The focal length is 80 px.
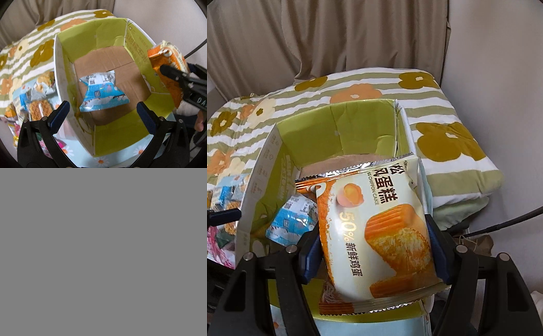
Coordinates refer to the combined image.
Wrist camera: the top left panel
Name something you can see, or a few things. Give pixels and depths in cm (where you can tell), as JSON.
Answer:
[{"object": "green cardboard box", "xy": [90, 37], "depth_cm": 26.2}, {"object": "flower-print tabletop", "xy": [80, 159]}]

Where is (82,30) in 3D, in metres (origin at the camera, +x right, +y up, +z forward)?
(-0.069, 0.164, 0.223)

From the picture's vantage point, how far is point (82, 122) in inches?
6.40

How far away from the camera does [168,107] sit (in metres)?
0.152

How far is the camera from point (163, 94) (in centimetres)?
20.5

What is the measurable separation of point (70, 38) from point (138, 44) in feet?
0.782

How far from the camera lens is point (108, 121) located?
224 millimetres

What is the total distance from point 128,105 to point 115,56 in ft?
0.650

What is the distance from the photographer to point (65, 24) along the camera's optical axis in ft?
2.240

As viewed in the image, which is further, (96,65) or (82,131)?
(96,65)

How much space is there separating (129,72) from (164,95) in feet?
0.516

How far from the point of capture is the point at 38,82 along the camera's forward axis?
192 millimetres

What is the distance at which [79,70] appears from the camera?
287 millimetres

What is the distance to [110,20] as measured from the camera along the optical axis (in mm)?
226

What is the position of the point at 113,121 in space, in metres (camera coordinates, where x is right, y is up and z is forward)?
(0.032, -0.133, 0.224)

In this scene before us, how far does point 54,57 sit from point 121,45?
0.285 meters

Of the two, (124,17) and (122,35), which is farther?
(124,17)

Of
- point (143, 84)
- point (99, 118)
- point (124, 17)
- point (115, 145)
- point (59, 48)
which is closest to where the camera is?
point (115, 145)
